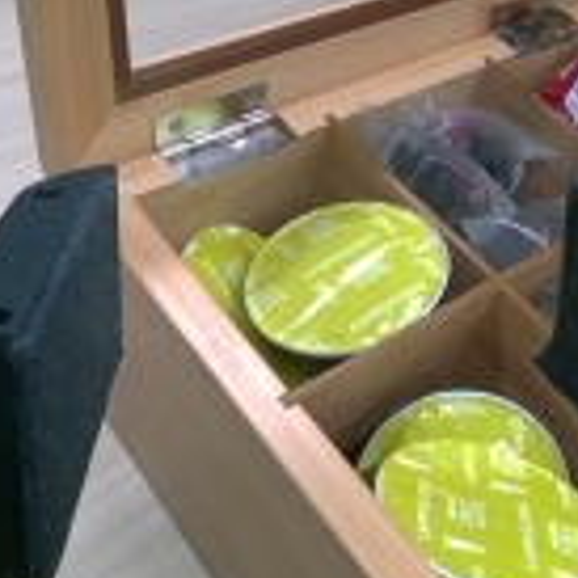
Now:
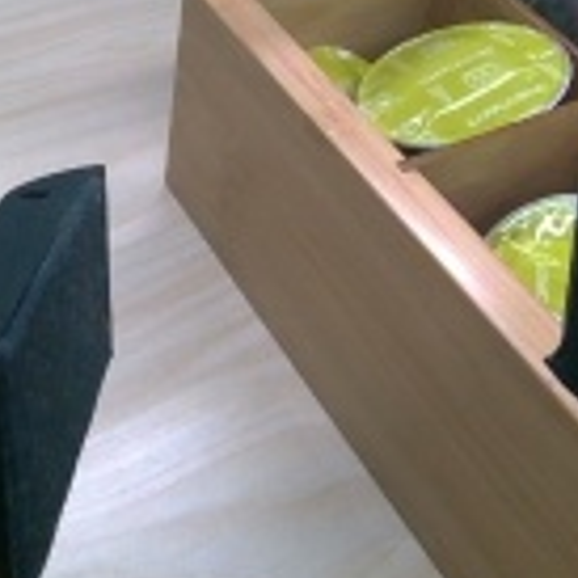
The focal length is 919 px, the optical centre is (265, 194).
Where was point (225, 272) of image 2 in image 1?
[125, 452]
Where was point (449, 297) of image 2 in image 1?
[332, 545]
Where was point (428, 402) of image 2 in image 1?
out of view
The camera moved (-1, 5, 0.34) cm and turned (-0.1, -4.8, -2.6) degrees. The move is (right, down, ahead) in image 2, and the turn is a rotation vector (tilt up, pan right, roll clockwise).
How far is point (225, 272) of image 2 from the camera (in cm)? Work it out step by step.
In image 1: (125, 452)
Lens distortion: small
Corrected for the turn = (125, 452) rotated by (0.1, 4.8, 2.6) degrees = (192, 443)
Parallax in y = 443 - 272 = 171 px
Pixels from centre = 443 - 194 = 249 px
Depth = (focal length · move down - pixels from centre · move ahead) / parallax = (919 · 5 - 249 · 0.34) / 171 = (4595 - 84.66) / 171 = 4510.34 / 171 = 26.4 cm
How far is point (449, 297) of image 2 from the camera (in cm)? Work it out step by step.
In image 1: (332, 545)
Lens distortion: small
Corrected for the turn = (332, 545) rotated by (0.1, 4.8, 2.6) degrees = (394, 551)
Parallax in y = 551 - 297 = 254 px
Pixels from centre = 551 - 194 = 357 px
Depth = (focal length · move down - pixels from centre · move ahead) / parallax = (919 · 5 - 357 · 0.34) / 254 = (4595 - 121.38) / 254 = 4473.62 / 254 = 17.6 cm
